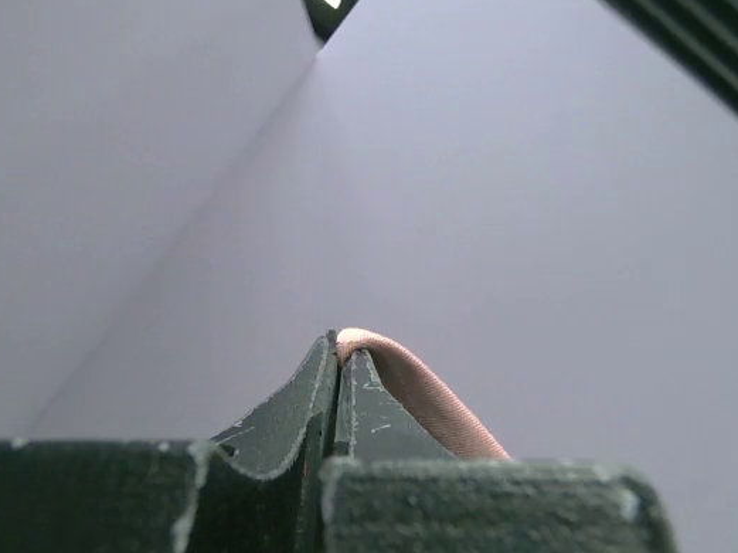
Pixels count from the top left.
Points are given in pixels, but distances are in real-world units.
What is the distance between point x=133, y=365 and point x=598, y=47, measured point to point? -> ~85.1 centimeters
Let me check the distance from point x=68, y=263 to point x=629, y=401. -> ~79.9 centimeters
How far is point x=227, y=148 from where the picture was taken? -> ~83.3 centimeters
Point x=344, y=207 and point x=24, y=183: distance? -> ~42.0 centimeters
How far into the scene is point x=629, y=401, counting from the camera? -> ~80.3 centimeters
